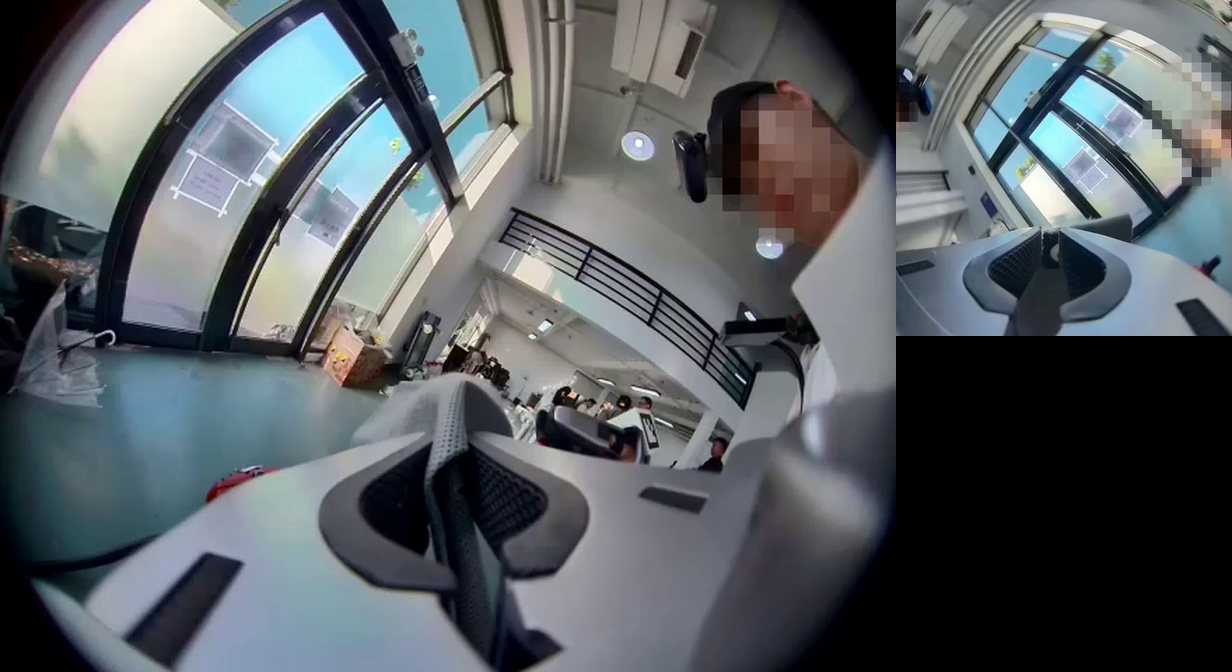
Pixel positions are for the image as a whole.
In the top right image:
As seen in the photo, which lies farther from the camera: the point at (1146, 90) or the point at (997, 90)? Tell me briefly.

The point at (997, 90) is the more distant one.

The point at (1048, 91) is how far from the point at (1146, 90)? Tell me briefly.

Just about 1.55 m.

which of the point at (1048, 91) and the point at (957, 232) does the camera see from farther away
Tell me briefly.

It would be the point at (957, 232).

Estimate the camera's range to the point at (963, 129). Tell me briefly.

Approximately 2.33 m.

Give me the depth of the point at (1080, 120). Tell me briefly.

It's roughly 1.82 m from the lens.

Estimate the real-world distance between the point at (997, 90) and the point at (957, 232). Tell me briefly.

Just about 3.63 m.

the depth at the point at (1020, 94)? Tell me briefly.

Somewhere near 2.09 m.

